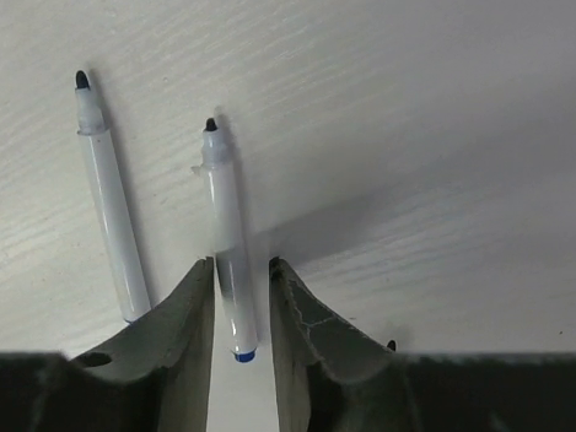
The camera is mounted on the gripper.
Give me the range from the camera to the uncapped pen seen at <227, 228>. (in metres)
Roughly 0.142 m.

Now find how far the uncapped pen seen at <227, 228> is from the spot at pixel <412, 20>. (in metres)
Roughly 0.074 m.

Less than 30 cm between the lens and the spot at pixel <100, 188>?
Yes.

